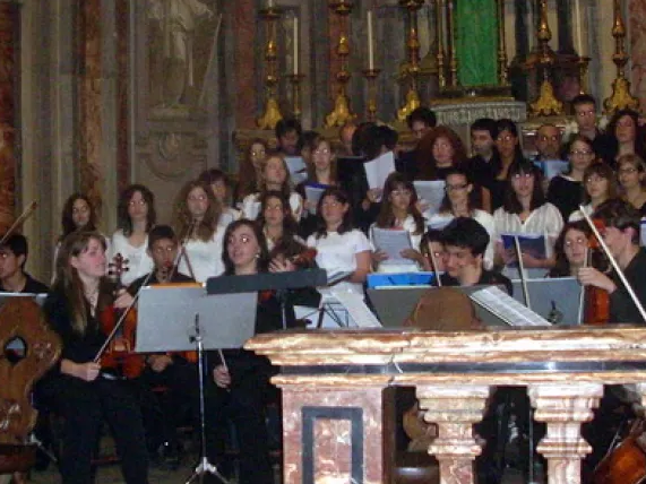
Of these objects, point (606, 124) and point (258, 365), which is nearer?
point (258, 365)

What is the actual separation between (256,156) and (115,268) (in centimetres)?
215

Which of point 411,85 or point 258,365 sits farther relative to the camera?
point 411,85

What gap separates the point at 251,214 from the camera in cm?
840

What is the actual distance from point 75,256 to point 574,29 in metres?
6.35

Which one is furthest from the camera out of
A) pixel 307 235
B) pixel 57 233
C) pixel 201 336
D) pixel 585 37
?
pixel 585 37

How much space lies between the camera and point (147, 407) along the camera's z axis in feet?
24.1

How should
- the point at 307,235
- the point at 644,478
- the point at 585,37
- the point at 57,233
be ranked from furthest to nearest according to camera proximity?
the point at 585,37 → the point at 57,233 → the point at 307,235 → the point at 644,478

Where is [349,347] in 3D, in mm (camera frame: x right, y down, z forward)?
(59, 239, 3106)

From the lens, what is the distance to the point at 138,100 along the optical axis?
1185 cm

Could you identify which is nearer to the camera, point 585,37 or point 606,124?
point 606,124

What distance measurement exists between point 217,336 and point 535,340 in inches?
129

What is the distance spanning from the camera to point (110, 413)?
6.49m

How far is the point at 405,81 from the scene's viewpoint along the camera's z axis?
11734mm

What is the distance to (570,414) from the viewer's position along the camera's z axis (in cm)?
310

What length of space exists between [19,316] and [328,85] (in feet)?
27.2

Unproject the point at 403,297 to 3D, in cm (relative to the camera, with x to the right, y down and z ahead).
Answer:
(34, 23, 576)

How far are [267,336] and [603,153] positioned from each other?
5.95 metres

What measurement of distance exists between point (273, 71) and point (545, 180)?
3.07 m

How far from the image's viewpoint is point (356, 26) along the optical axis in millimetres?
13358

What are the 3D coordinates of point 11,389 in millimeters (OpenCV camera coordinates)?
(-1185, 562, 5214)

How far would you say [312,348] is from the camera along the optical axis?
123 inches

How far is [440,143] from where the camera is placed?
8275 millimetres
